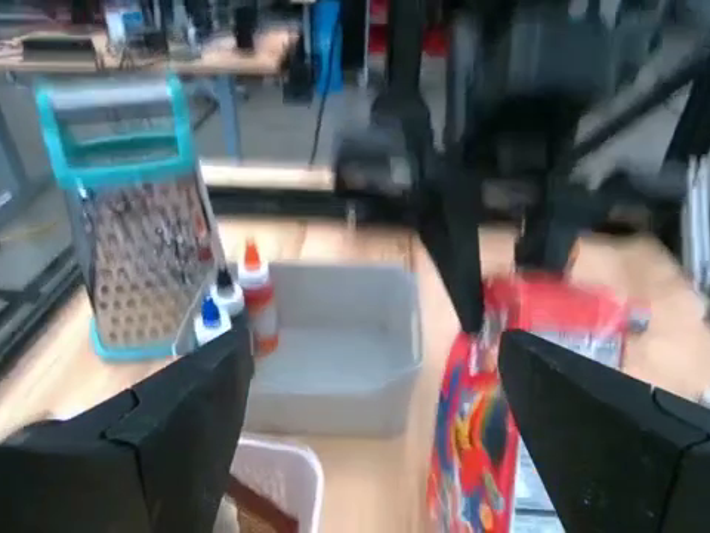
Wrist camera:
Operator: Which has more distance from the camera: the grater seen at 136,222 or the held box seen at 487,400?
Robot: The grater, by depth.
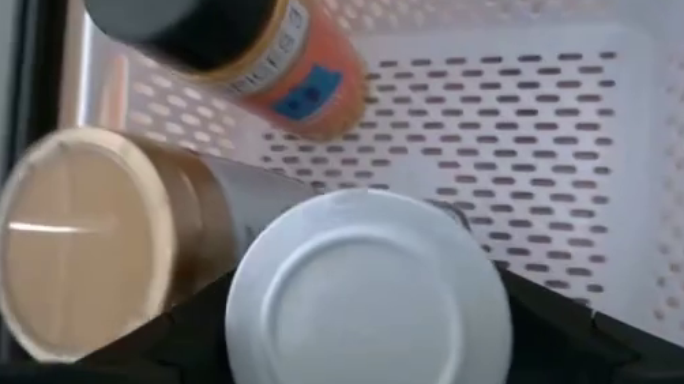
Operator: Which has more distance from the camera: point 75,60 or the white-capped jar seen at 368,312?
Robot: Point 75,60, by depth.
